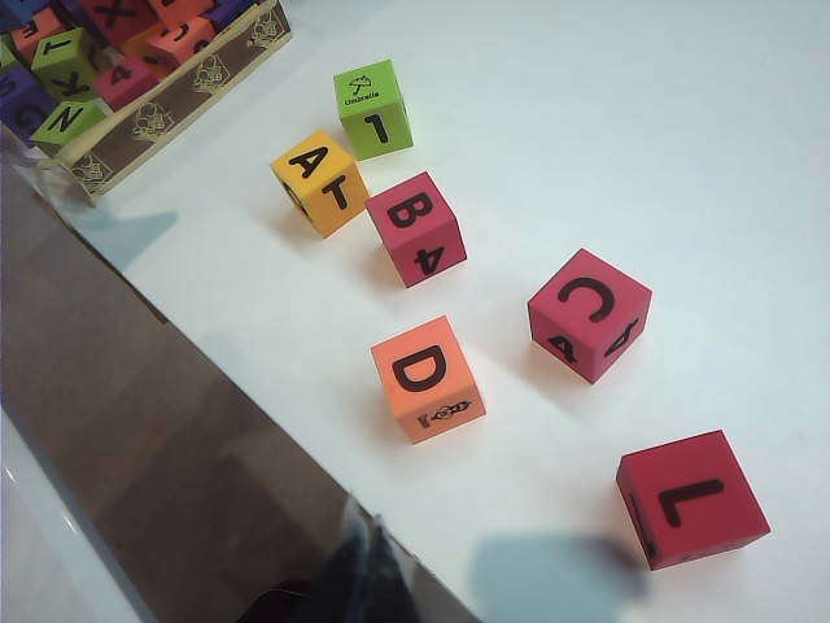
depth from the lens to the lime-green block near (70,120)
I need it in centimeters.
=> 54
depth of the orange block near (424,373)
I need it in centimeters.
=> 34
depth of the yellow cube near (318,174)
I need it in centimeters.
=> 44
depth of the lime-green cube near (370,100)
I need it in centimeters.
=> 47
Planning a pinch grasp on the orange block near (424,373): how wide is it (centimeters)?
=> 5
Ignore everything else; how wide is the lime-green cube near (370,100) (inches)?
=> 2
